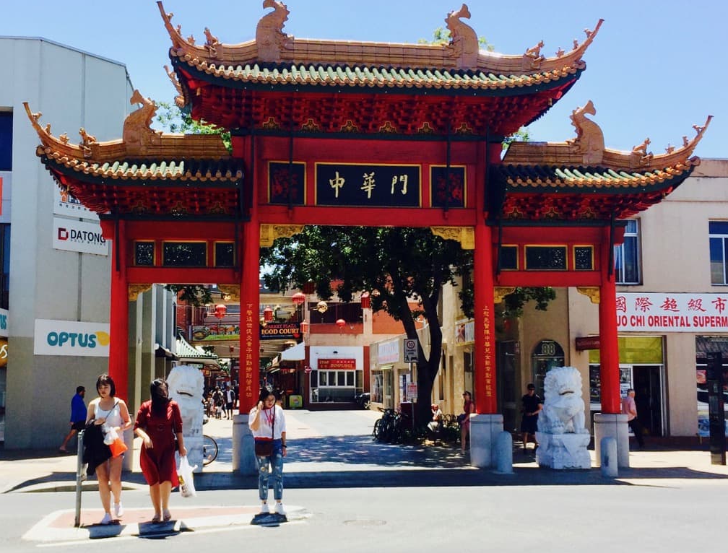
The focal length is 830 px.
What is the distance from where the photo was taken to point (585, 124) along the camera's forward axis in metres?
18.8

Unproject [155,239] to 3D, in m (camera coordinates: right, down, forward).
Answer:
(-4.33, -0.77, 17.31)

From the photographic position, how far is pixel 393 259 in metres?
23.5

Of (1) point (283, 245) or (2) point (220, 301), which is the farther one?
(2) point (220, 301)

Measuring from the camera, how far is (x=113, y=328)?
16.9 m

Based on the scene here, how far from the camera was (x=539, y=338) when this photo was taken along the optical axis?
82.3 ft

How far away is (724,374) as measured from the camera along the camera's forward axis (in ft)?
81.1

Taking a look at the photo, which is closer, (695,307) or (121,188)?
(121,188)

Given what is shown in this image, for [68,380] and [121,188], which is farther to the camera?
[68,380]

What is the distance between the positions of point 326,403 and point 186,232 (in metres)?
37.9

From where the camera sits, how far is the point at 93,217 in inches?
937

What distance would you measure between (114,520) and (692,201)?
20.5 meters

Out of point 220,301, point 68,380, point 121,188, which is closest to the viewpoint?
point 121,188

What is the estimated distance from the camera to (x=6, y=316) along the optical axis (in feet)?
72.8

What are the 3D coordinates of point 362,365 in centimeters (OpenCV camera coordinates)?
(-7, 588, 5504)

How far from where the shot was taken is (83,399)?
2060 centimetres

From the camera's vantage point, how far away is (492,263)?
721 inches

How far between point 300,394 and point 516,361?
3392 cm

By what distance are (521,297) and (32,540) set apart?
16.5 m

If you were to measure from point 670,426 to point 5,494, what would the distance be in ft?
59.9

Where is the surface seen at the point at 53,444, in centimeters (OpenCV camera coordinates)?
(-838, 453, 2245)

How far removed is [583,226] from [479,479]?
6.28 m

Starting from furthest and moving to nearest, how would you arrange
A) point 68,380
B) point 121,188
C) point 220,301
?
point 220,301 > point 68,380 > point 121,188
